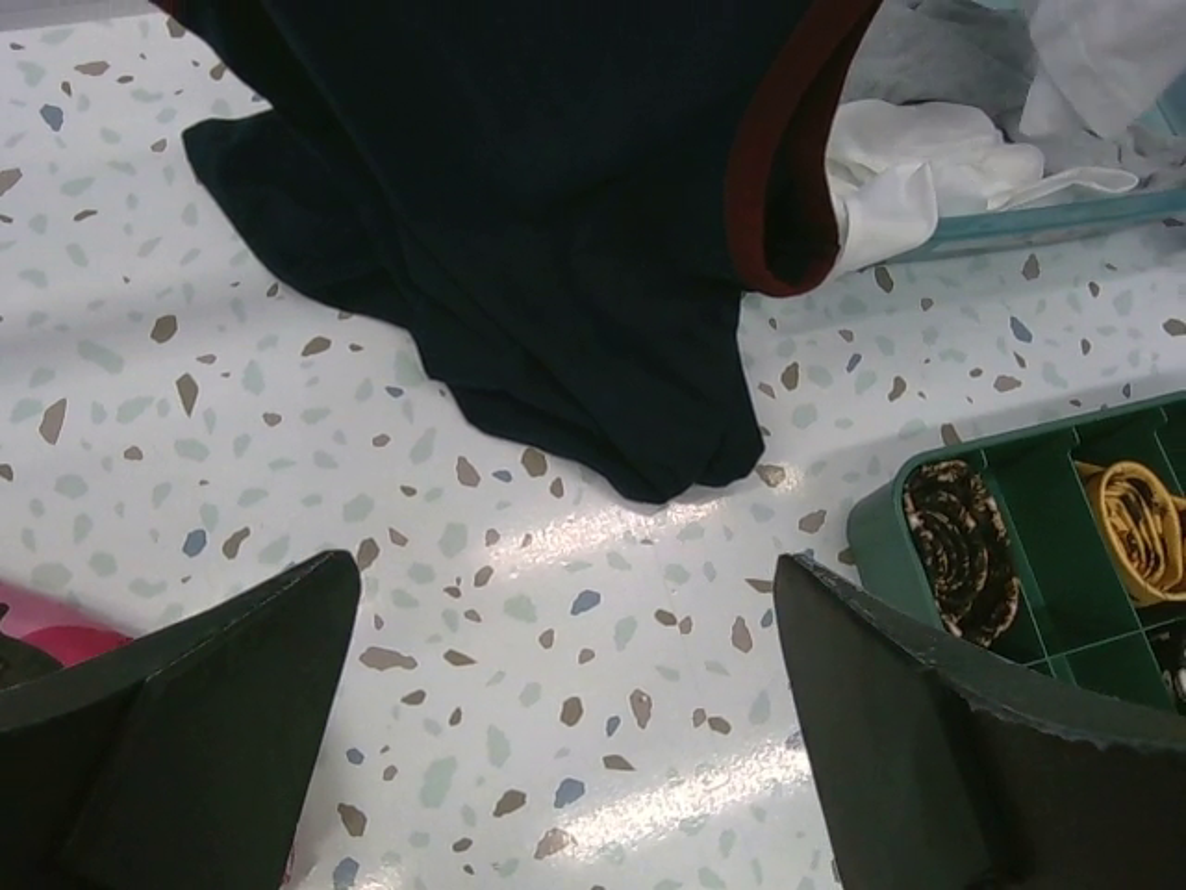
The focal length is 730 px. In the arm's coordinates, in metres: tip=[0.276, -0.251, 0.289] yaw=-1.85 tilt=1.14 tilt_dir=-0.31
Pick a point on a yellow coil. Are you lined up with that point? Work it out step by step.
Yellow coil: pixel (1135, 523)
Where the gripper would land if lowered vertically: (541, 637)
Offset right in the picture ≈ 0.345 m
Offset up in the picture ≈ 0.064 m
Picture right, in the arm's axes = (cos(yaw), sin(yaw)) = (cos(-1.85), sin(-1.85)) = (-0.276, -0.961)
Picture up, in the arm's axes = (-sin(yaw), cos(yaw)) = (0.961, -0.276)
Move = offset right · picture right + offset up · picture up = 0.345 · (-0.276, -0.961) + 0.064 · (0.961, -0.276) = (-0.034, -0.349) m
Goal = tip + move = (0.276, -0.251) + (-0.034, -0.349) = (0.242, -0.600) m
Distance to move = √((-0.034)² + (-0.349)²) = 0.351 m
Lined up (within 0.02 m)? 0.351 ≥ 0.02, so no
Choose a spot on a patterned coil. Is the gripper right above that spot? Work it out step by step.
Patterned coil: pixel (964, 542)
Where the gripper would land if lowered vertically: (541, 637)
Offset right in the picture ≈ 0.233 m
Offset up in the picture ≈ 0.050 m
Picture right, in the arm's axes = (cos(yaw), sin(yaw)) = (cos(-1.85), sin(-1.85)) = (-0.276, -0.961)
Picture up, in the arm's axes = (-sin(yaw), cos(yaw)) = (0.961, -0.276)
Move = offset right · picture right + offset up · picture up = 0.233 · (-0.276, -0.961) + 0.050 · (0.961, -0.276) = (-0.016, -0.238) m
Goal = tip + move = (0.276, -0.251) + (-0.016, -0.238) = (0.260, -0.489) m
Distance to move = √((-0.016)² + (-0.238)²) = 0.239 m
Lined up (within 0.02 m)? 0.239 ≥ 0.02, so no
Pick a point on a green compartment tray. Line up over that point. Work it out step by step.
Green compartment tray: pixel (886, 505)
Where the gripper would land if lowered vertically: (541, 637)
Offset right in the picture ≈ 0.178 m
Offset up in the picture ≈ 0.066 m
Picture right, in the arm's axes = (cos(yaw), sin(yaw)) = (cos(-1.85), sin(-1.85)) = (-0.276, -0.961)
Picture up, in the arm's axes = (-sin(yaw), cos(yaw)) = (0.961, -0.276)
Move = offset right · picture right + offset up · picture up = 0.178 · (-0.276, -0.961) + 0.066 · (0.961, -0.276) = (0.014, -0.189) m
Goal = tip + move = (0.276, -0.251) + (0.014, -0.189) = (0.290, -0.440) m
Distance to move = √(0.014² + (-0.189)²) = 0.190 m
Lined up already (within 0.02 m)? 0.190 ≥ 0.02, so no
